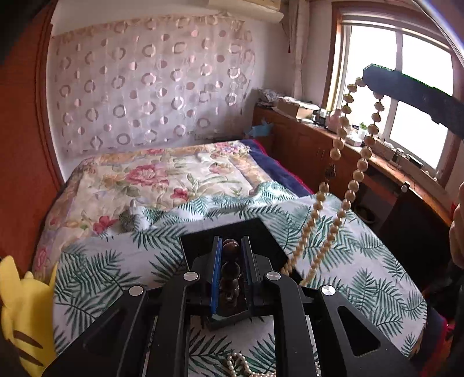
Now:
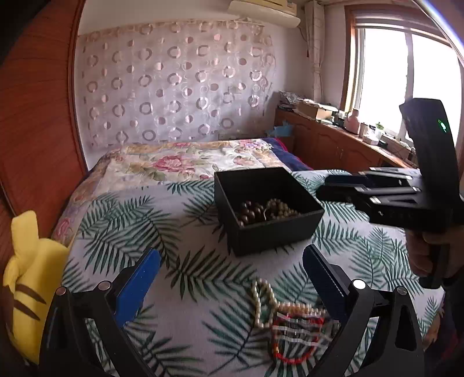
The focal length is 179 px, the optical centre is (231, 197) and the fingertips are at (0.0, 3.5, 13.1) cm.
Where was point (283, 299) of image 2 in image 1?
[257, 367]
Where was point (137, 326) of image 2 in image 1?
out of view
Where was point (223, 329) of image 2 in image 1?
out of view
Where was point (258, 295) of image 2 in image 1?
[233, 367]
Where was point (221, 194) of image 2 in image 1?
[185, 256]
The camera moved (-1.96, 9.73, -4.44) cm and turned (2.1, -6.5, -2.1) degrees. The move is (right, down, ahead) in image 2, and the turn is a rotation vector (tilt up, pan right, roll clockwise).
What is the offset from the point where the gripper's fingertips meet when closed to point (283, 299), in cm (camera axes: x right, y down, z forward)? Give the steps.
Match in image 1: (257, 367)
Lens distortion: too large to triangulate
Estimated depth ~ 17.3 cm
Right of the camera ~ 5.9 cm
Down from the camera ~ 11.5 cm
From the fingertips = (right, down, depth) - fingertips = (5.9, 11.5, 17.3) - (0.0, 3.5, 13.1) = (5.9, 8.0, 4.2) cm
Between the fingers? no
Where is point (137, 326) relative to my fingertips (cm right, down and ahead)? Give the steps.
Match in image 1: out of view, so can't triangulate
Estimated depth ~ 13.1 cm
Right of the camera ~ -9.8 cm
Down from the camera ~ 13.5 cm
From the fingertips = (right, down, depth) - fingertips = (-9.8, 13.5, 13.1) - (0.0, 3.5, 13.1) = (-9.8, 10.0, 0.0) cm
Between the fingers? no
